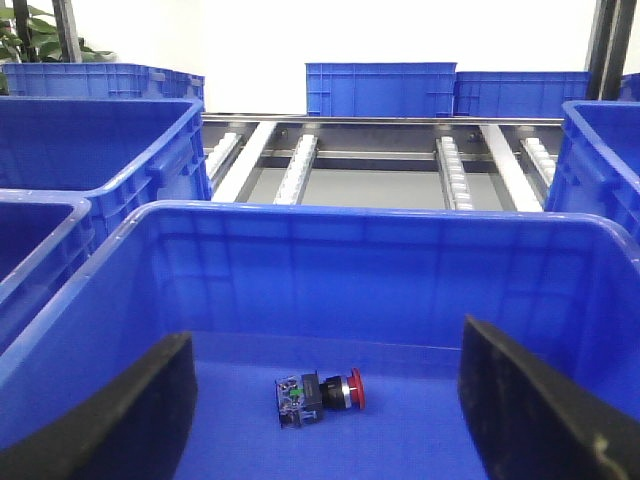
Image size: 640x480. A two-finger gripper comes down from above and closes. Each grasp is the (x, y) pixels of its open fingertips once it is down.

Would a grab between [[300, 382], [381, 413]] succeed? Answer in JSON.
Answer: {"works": false, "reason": "slips"}

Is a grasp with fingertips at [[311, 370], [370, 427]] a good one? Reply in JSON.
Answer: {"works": true}

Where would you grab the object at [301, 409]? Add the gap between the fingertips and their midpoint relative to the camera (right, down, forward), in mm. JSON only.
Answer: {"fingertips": [[314, 442], [318, 368]], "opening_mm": 79, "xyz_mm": [-6, 157, 446]}

